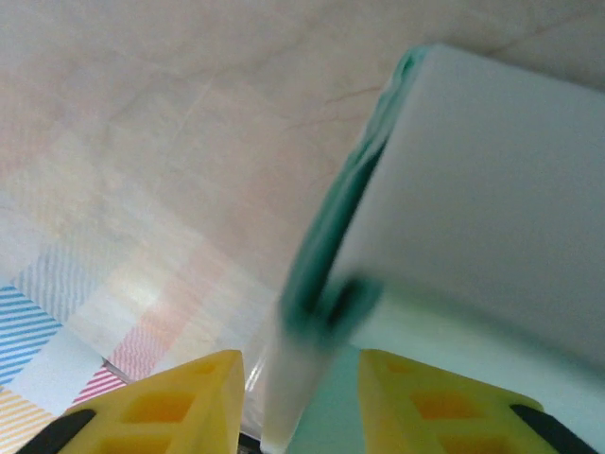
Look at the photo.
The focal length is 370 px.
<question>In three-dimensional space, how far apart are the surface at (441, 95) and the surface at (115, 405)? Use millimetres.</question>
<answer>74</answer>
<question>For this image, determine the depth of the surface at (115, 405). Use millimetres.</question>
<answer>65</answer>
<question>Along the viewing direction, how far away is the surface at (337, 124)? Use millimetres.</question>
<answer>68</answer>
